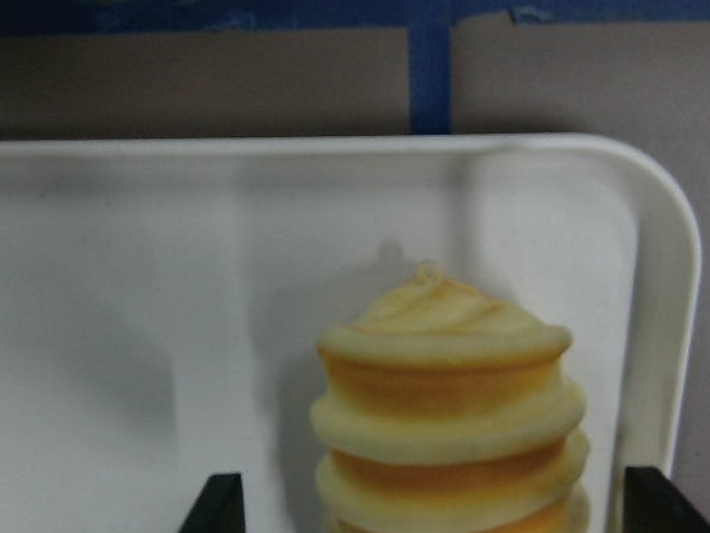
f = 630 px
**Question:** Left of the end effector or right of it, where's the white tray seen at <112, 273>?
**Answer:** left

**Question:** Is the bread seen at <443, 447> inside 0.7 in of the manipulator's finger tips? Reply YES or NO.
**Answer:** NO

